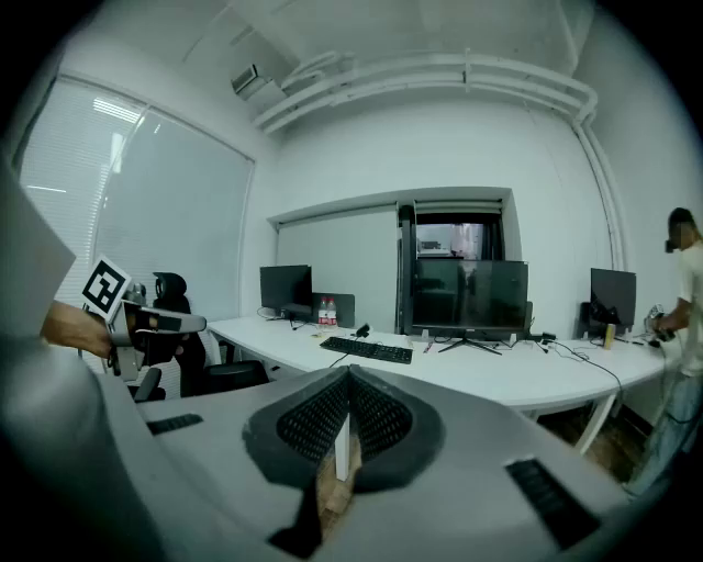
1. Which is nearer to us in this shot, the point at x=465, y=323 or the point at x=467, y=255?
point at x=465, y=323
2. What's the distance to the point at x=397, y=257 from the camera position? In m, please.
1.22
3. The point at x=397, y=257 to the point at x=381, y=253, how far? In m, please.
0.12
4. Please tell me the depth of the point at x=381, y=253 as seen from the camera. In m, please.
1.26
